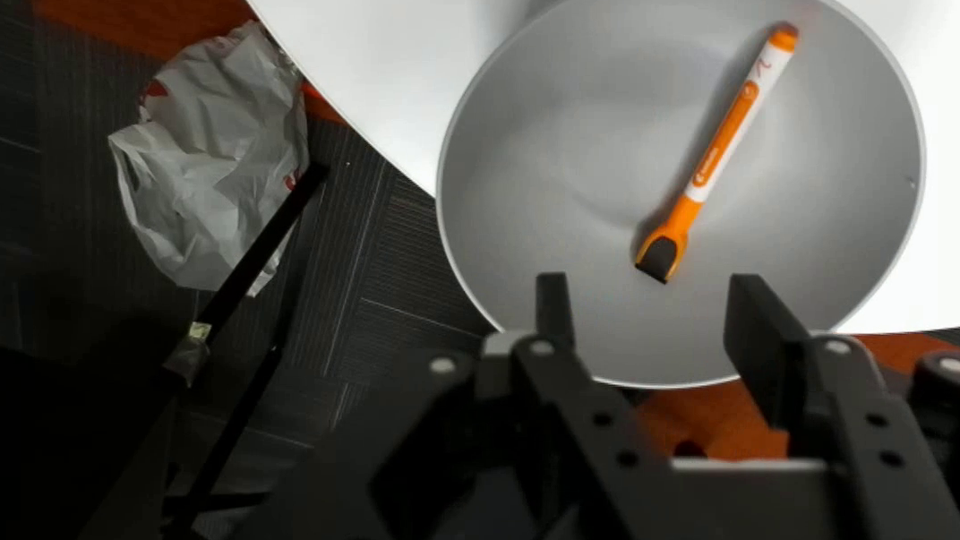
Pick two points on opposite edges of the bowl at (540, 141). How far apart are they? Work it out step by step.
True size ≈ 17.0 cm
Opposite edges: (461, 284), (893, 64)
Apparent size = √((893 - 461)² + (284 - 64)²) = 485 px
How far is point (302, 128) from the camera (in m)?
1.112
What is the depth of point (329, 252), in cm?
131.1
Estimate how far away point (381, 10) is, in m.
0.269
